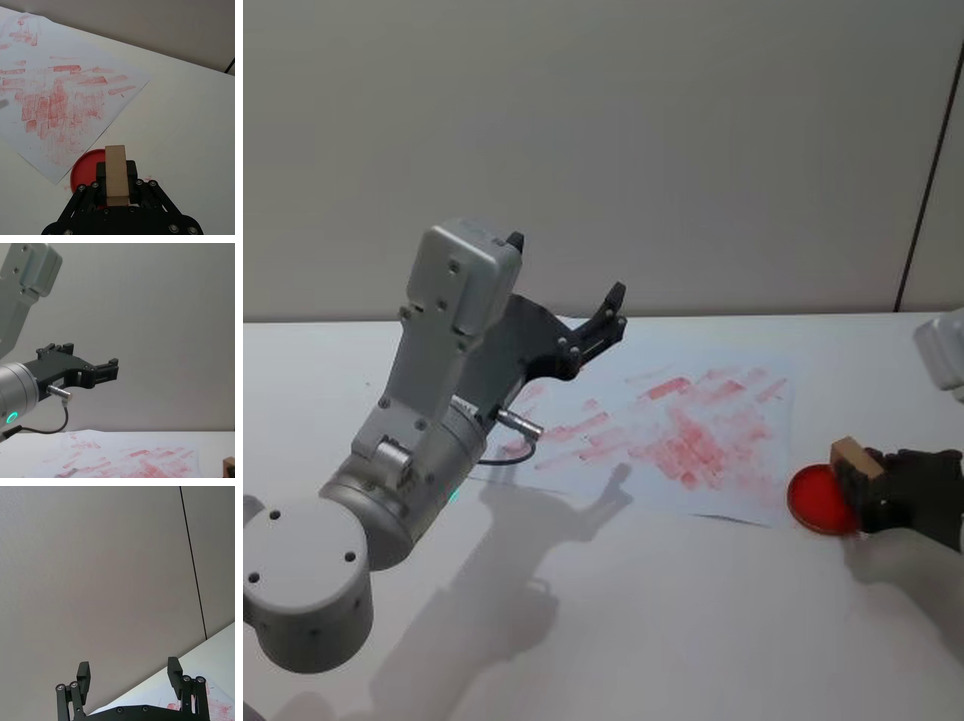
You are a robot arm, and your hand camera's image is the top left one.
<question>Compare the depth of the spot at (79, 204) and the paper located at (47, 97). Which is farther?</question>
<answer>paper located at (47, 97)</answer>
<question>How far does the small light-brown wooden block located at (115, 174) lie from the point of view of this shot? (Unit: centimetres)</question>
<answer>14.8</answer>
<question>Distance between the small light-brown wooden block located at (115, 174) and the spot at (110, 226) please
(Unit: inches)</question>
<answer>2.0</answer>
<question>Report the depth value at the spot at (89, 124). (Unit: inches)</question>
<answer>9.8</answer>
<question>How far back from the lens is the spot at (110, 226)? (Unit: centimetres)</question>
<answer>10.0</answer>
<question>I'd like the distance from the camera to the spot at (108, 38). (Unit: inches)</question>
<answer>13.8</answer>
